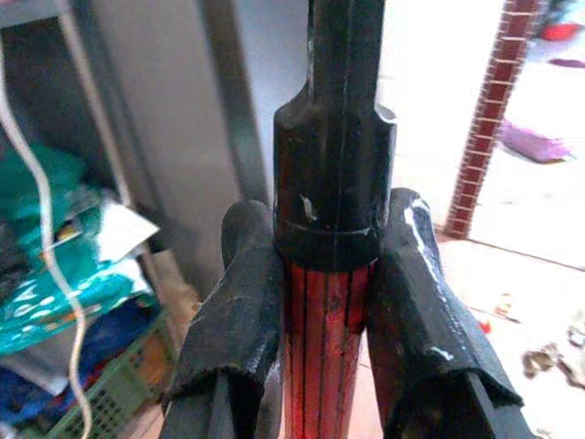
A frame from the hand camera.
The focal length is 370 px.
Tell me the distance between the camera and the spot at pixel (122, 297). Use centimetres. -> From where the picture was taken, the spot at pixel (122, 297) is about 56.6 cm away.
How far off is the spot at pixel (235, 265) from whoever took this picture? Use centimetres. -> From where the picture was taken, the spot at pixel (235, 265) is about 7.4 cm away.
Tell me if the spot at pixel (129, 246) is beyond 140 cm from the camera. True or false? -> false
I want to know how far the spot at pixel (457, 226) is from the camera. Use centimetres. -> From where the picture was taken, the spot at pixel (457, 226) is about 123.3 cm away.
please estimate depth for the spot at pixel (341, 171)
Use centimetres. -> In this image, the depth of the spot at pixel (341, 171) is roughly 6.3 cm.
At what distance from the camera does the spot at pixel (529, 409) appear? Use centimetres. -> The spot at pixel (529, 409) sits 82.4 cm from the camera.
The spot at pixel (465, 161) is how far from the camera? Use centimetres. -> The image puts the spot at pixel (465, 161) at a depth of 109.4 cm.
